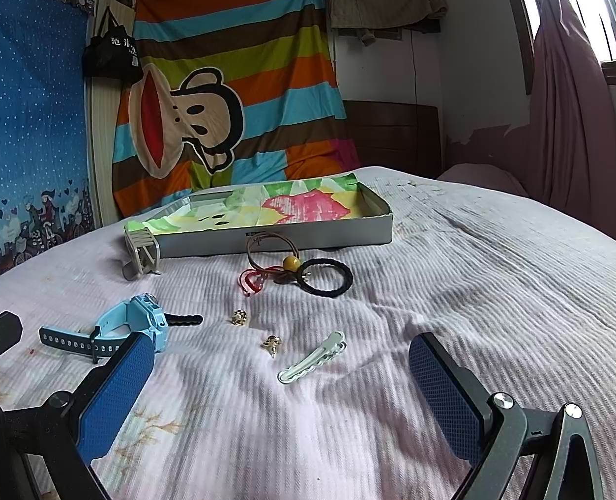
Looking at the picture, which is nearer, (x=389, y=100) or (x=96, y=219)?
(x=96, y=219)

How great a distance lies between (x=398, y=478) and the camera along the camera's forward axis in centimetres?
12.2

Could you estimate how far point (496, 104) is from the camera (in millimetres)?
1113

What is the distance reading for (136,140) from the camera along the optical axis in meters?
1.335

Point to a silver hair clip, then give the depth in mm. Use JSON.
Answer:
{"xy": [310, 362], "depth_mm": 205}

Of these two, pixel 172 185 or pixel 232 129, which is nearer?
pixel 172 185

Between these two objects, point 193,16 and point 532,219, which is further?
point 193,16

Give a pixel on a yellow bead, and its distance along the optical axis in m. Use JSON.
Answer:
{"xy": [291, 263], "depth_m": 0.309}

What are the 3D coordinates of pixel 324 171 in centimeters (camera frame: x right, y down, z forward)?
(8.2, -37.7, 142.7)

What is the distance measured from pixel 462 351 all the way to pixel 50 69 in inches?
56.73

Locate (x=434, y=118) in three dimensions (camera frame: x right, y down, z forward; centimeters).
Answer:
(82.4, -82.9, 168.3)

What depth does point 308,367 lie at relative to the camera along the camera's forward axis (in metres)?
0.200

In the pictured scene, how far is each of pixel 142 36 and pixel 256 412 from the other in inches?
79.44

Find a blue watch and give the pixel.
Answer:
(128,327)

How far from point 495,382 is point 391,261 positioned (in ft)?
0.591

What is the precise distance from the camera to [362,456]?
5.48 inches

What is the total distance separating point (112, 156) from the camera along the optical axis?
130.8 cm

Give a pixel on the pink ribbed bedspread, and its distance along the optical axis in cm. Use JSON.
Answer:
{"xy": [473, 310], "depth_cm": 21.1}

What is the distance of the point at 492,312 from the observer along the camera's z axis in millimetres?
197

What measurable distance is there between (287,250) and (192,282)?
11.6 cm

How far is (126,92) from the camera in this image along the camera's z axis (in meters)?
1.286

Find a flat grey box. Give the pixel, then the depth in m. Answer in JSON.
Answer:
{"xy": [325, 239], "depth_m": 0.351}
